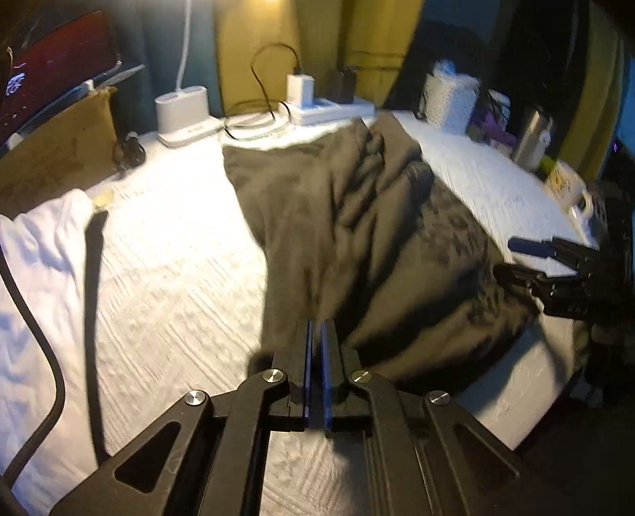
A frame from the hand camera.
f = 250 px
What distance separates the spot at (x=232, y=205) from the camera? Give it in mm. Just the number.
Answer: 240
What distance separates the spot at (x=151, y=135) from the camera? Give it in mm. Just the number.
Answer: 342
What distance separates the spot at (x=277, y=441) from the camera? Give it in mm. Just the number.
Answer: 120
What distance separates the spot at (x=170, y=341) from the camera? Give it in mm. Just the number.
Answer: 149
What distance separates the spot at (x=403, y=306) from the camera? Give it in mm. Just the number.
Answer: 152
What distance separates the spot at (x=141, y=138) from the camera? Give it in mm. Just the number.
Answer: 336
